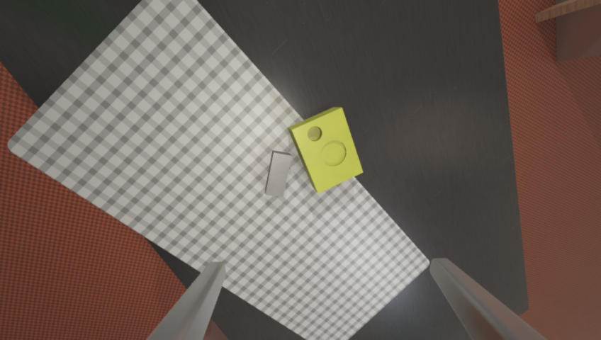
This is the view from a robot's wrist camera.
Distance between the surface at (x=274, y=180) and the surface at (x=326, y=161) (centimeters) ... 7.7 cm
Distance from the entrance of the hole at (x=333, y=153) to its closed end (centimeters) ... 0.3 cm
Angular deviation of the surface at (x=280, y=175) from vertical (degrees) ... 90°
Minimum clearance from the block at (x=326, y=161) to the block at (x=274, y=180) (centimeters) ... 1.1 cm
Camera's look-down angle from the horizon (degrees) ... 71°
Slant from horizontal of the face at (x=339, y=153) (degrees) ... 0°
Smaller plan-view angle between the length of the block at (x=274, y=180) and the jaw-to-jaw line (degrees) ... 76°
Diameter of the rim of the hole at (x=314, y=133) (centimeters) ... 2.0 cm
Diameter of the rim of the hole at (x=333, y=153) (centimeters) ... 3.6 cm
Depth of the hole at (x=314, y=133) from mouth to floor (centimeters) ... 1.0 cm
